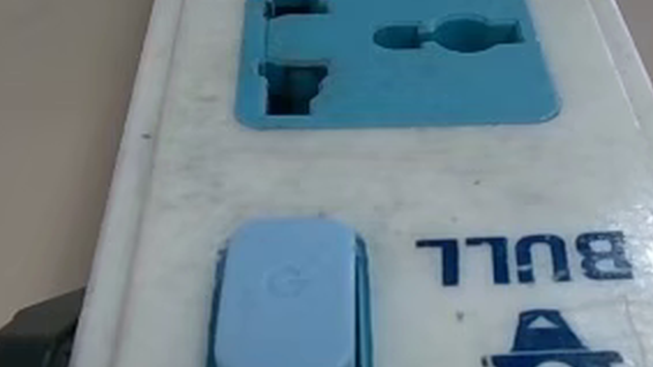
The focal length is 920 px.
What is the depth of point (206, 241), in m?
0.080
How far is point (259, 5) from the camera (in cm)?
10.7
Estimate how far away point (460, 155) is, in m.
0.087
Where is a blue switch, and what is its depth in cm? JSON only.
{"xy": [287, 358], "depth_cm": 6.7}
